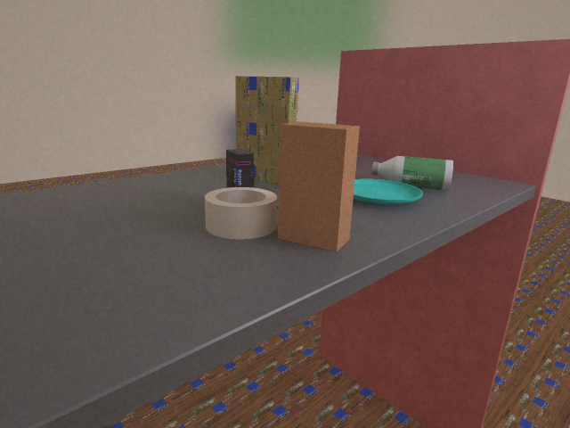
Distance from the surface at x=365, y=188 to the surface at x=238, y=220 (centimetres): 38.7
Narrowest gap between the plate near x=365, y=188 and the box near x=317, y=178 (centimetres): 17.1
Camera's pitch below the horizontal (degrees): 18
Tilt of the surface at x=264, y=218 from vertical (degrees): 0
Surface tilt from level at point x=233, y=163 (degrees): 90
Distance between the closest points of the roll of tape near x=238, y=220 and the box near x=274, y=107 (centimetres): 21.3
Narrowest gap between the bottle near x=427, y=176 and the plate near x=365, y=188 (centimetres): 1.8
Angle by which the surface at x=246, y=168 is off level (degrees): 90
